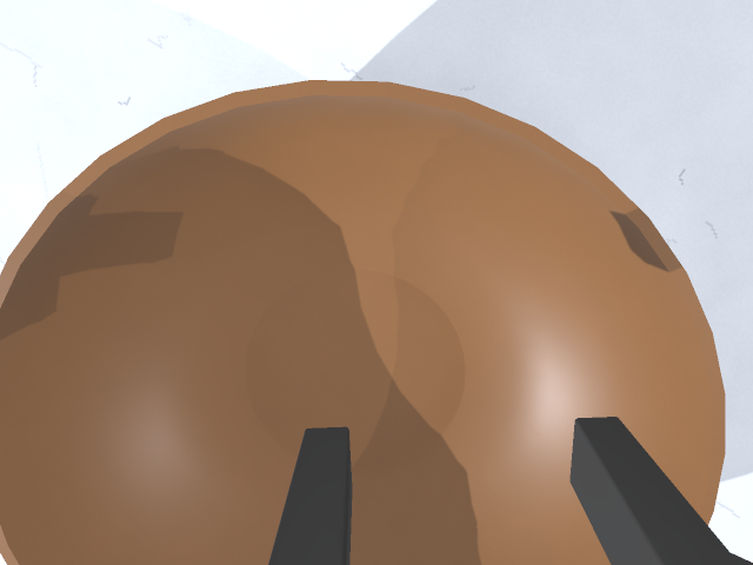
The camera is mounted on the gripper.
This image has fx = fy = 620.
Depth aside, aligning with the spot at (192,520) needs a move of 7.5 cm left and 7.4 cm down.
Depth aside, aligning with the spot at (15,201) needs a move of 12.9 cm left and 2.7 cm up.
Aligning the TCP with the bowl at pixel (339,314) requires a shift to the left.
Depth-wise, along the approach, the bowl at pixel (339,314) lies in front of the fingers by 9.0 cm.
